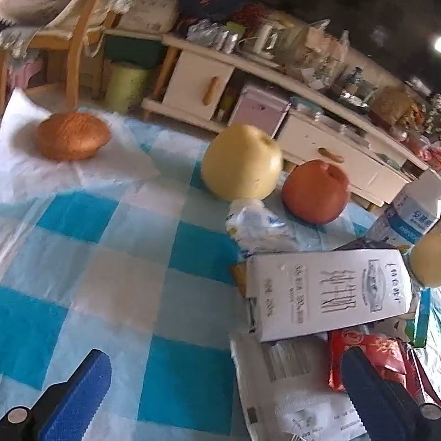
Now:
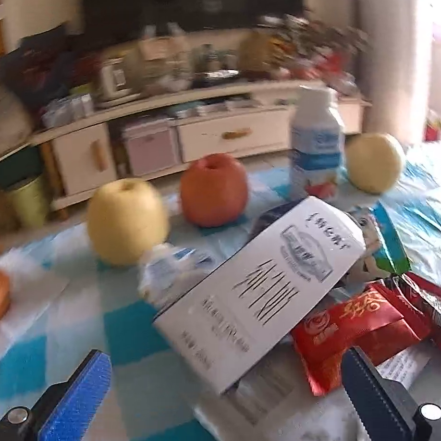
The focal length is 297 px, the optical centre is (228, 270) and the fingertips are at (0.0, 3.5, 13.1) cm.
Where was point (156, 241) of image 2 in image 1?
[257, 196]
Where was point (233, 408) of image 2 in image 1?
[262, 359]
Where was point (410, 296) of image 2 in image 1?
[412, 367]
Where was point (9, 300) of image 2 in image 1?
[95, 152]
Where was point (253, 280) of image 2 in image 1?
[335, 277]
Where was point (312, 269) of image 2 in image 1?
[371, 298]
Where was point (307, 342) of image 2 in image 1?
[339, 346]
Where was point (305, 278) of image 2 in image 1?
[364, 301]
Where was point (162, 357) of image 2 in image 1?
[218, 286]
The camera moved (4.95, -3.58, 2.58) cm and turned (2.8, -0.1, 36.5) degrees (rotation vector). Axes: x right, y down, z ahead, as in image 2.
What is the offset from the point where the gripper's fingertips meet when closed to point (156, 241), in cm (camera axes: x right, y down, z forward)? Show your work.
Match in image 1: (257, 196)
Lens distortion: small
Without the rotation = (257, 196) rotated by (-2.8, 0.1, -36.5) degrees = (212, 207)
Disparity in x = 212 − 156 = 56 px
Pixels from centre = 212 − 228 = -16 px
Depth = (focal length × move right − pixels from centre × move ahead) ÷ disparity = (297 × 4.95 − (-16) × 2.58) ÷ 56 = (1470.15 − (-41.28)) ÷ 56 = 1511.43 ÷ 56 = 27.0 cm
Right of the camera ≈ -6.7 cm
Down from the camera ≈ -2.7 cm
From the fingertips = (right, down, depth) − fingertips = (-6.7, -2.7, 27.0) − (0.0, 3.5, 13.1) = (-6.7, -6.2, 13.9) cm
Between the fingers? no
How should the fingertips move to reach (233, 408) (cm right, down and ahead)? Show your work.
Match in image 1: (262, 359)
Lens distortion: significant, but it mostly cancels in the depth
Without the rotation = (262, 359) rotated by (-2.8, 0.1, -36.5) degrees = (314, 335)
Disparity in x = 314 − 233 = 81 px
Pixels from centre = 314 − 228 = 86 px
Depth = (focal length × move right − pixels from centre × move ahead) ÷ disparity = (297 × 4.95 − 86 × 2.58) ÷ 81 = (1470.15 − 221.88) ÷ 81 = 1248.27 ÷ 81 = 15.4 cm
Right of the camera ≈ 0.3 cm
Down from the camera ≈ 7.8 cm
From the fingertips = (right, down, depth) − fingertips = (0.3, 7.8, 15.4) − (0.0, 3.5, 13.1) = (0.3, 4.3, 2.3) cm
Between the fingers? no
